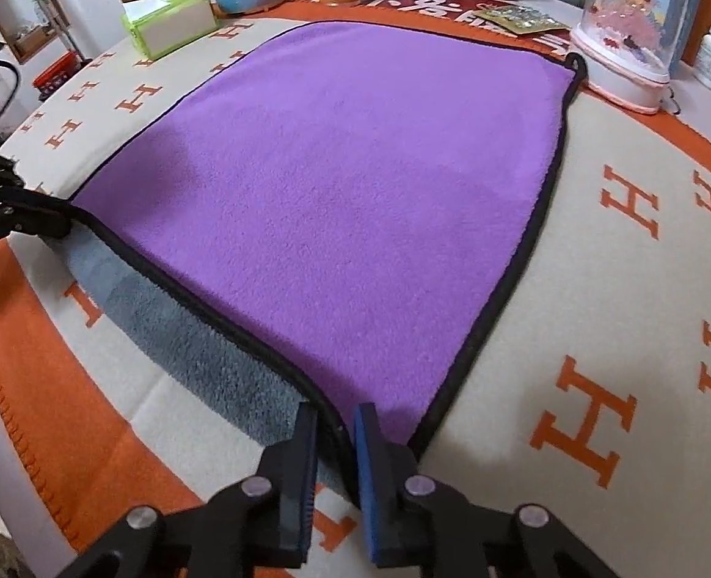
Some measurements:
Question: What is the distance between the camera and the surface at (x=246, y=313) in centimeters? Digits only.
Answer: 16.6

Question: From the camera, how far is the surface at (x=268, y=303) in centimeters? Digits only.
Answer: 16.7

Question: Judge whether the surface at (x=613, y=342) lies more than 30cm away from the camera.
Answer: No

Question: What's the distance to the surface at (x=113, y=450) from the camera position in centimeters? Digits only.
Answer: 14.0

